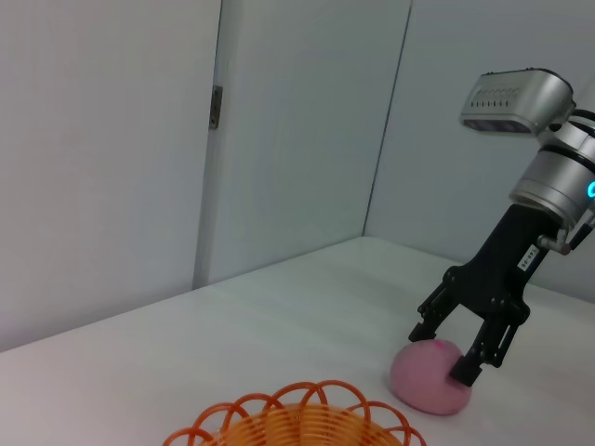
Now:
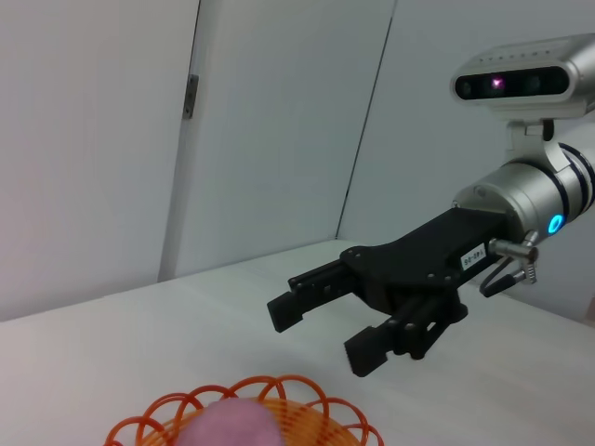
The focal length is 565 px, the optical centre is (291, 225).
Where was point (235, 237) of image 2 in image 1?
[265, 241]
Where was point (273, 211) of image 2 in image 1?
[301, 213]
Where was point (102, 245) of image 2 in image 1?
[139, 258]
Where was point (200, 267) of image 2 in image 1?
[232, 272]
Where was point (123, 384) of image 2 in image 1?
[169, 393]
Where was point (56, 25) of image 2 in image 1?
[86, 50]
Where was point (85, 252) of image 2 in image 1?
[124, 265]
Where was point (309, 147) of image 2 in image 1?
[332, 147]
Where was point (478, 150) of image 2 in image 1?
[503, 141]
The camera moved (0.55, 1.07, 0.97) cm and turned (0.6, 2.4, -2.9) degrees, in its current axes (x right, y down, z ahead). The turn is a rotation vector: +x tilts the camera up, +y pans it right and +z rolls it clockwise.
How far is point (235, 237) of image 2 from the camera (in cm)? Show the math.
Match in image 1: (265, 241)
Lens distortion: small
Corrected for the turn = (265, 241) rotated by (-0.6, -2.4, 2.9) degrees = (240, 245)
Disparity in y = 245 − 237 = 8 px, too small to triangulate
Estimated depth ≈ 70.0 cm
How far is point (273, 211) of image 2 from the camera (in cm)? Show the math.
Match in image 1: (301, 213)
Lens distortion: small
Corrected for the turn = (301, 213) rotated by (-0.6, -2.4, 2.9) degrees = (278, 219)
Disparity in y = 219 − 211 = 8 px, too small to triangulate
Estimated depth ≈ 75.4 cm
